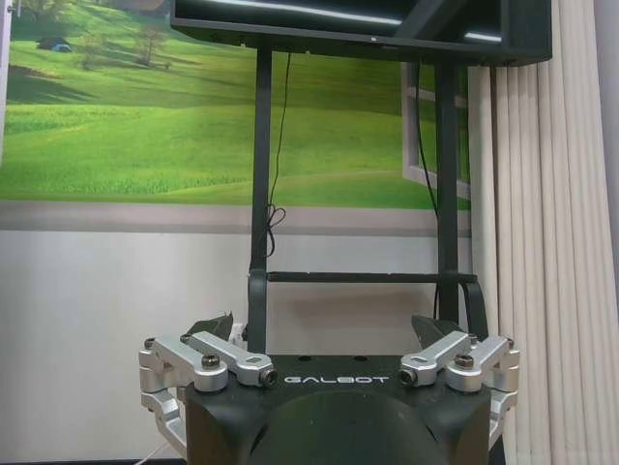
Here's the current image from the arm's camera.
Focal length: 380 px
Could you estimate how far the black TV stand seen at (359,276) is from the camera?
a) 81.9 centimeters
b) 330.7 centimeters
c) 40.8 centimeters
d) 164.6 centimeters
a
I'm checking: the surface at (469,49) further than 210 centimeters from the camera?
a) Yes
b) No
b
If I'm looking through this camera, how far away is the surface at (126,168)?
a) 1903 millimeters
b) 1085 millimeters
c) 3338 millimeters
b
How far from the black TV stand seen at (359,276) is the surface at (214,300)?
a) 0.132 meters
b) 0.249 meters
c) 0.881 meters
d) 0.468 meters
d
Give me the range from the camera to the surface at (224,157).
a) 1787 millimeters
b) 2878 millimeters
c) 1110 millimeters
c
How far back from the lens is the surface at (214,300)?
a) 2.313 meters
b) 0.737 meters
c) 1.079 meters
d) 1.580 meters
c
